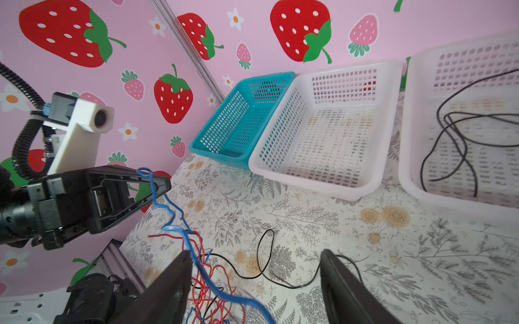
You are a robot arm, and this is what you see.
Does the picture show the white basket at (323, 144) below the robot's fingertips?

no

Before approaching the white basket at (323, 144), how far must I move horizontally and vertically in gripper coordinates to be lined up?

right: 18.4 cm, down: 10.2 cm

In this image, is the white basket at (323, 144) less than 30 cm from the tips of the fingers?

no

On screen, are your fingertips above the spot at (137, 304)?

yes

